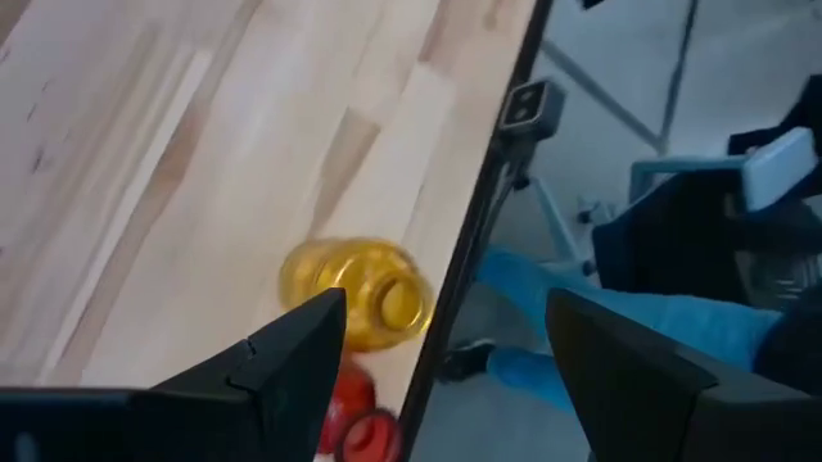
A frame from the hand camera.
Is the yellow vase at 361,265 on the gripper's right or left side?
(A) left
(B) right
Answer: A
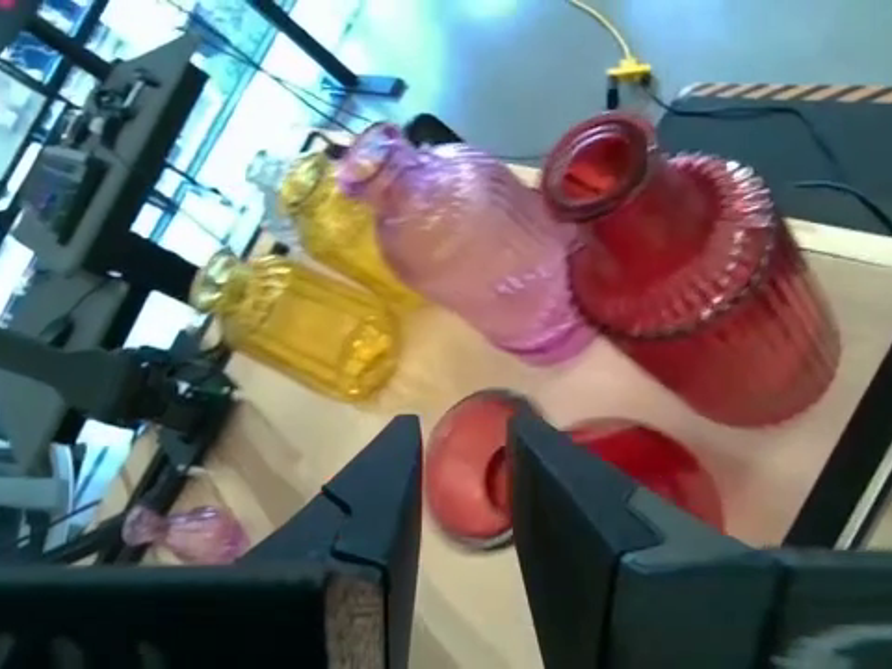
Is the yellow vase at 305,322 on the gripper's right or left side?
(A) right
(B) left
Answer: B
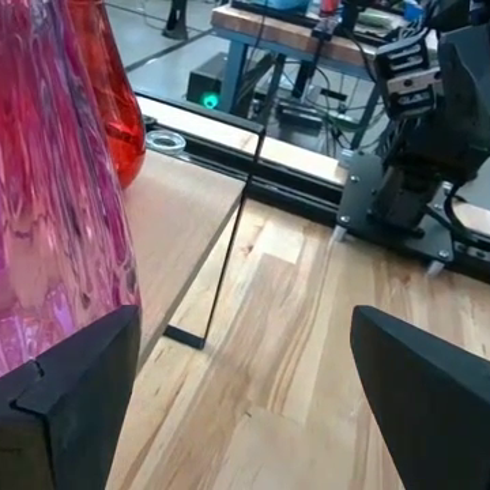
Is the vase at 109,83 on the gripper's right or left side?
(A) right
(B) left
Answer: B
